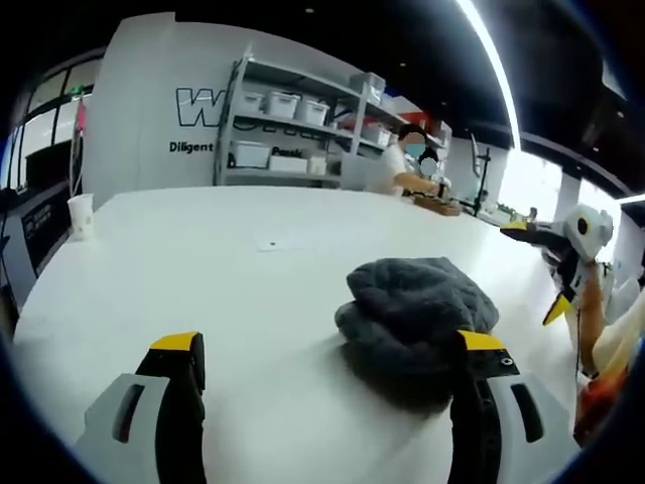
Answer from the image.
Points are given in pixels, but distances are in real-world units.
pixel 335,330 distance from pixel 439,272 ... 0.121 metres.
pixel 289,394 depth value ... 0.133 metres.
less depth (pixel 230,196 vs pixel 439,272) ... Pixel 439,272.
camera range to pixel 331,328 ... 0.215 metres.
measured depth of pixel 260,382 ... 0.138 metres.
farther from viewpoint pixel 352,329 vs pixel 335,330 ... Pixel 335,330.
